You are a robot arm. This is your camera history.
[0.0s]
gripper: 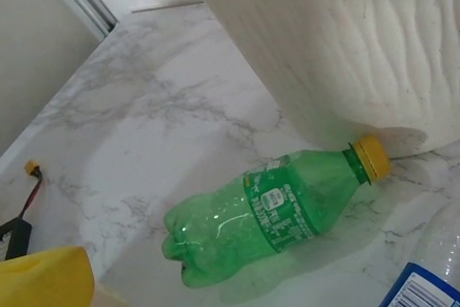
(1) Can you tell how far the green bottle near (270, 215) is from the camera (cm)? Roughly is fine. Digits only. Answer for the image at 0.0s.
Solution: 25
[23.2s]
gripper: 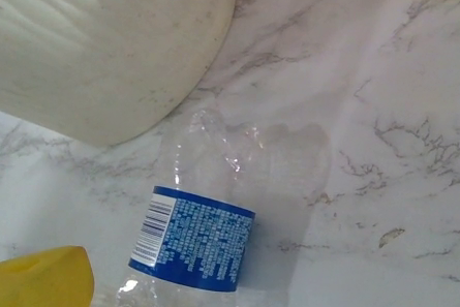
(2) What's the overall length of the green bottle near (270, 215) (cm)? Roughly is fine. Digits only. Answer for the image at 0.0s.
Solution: 16
